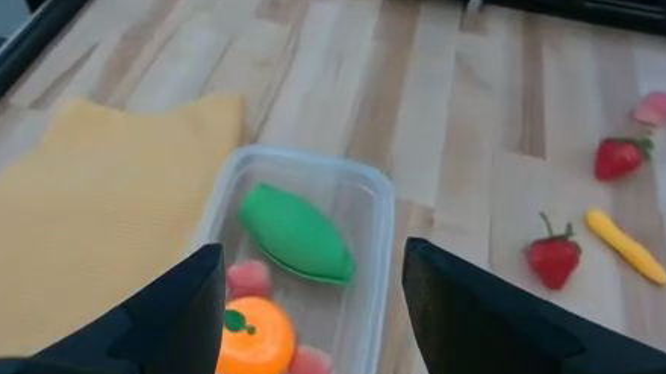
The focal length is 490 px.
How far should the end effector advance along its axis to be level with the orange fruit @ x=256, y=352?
13.2 centimeters
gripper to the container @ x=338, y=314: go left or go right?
right
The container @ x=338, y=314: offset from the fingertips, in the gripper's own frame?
3.9 centimeters right / 14.9 centimeters down / 19.1 centimeters forward
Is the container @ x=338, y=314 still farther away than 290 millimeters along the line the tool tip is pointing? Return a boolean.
false
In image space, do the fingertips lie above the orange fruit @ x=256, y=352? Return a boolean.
true
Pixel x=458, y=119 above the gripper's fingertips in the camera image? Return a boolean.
true
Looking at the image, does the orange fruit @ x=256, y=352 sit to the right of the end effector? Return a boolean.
false
